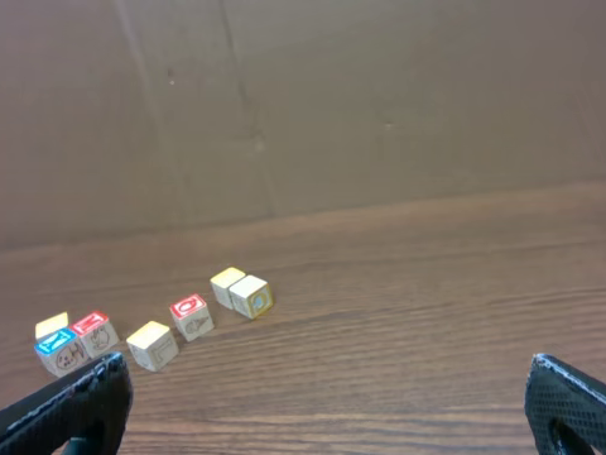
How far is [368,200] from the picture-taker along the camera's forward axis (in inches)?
24.52

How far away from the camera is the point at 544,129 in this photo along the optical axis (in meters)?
0.538

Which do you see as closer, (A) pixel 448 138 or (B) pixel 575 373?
(B) pixel 575 373

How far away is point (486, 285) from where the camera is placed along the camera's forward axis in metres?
0.395

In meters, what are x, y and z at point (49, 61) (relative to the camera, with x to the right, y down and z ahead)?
(-0.367, -0.242, 0.612)

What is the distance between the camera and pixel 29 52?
611mm

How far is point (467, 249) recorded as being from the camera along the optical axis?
1.501 ft

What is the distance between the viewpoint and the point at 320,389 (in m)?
0.324

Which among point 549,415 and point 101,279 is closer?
point 549,415

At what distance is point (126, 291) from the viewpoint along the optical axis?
53.8 cm

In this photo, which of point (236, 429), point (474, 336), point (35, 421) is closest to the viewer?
point (35, 421)

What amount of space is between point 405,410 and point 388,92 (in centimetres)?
41.3

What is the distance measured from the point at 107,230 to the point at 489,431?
2.183 feet

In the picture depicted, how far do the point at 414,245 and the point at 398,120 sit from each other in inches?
7.38

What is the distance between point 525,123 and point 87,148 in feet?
2.152

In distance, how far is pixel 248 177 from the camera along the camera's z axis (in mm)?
640

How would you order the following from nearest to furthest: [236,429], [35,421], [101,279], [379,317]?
1. [35,421]
2. [236,429]
3. [379,317]
4. [101,279]

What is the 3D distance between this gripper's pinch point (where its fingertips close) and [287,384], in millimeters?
261

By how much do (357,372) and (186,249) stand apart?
0.364 meters

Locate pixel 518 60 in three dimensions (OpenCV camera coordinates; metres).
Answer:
(0.278, -0.216, 0.508)

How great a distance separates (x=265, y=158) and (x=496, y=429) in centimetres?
46.8

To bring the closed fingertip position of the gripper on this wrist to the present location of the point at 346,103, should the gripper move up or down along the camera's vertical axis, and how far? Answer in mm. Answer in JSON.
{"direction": "up", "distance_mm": 208}

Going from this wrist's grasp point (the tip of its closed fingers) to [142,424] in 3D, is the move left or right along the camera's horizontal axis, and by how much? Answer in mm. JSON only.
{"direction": "left", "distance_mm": 133}

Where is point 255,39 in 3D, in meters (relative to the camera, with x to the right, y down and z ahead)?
(-0.062, -0.252, 0.552)

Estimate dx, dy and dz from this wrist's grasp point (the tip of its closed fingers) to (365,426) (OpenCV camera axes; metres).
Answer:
(0.039, 0.106, 0.191)

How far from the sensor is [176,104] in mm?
608

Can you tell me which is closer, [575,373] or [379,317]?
[575,373]
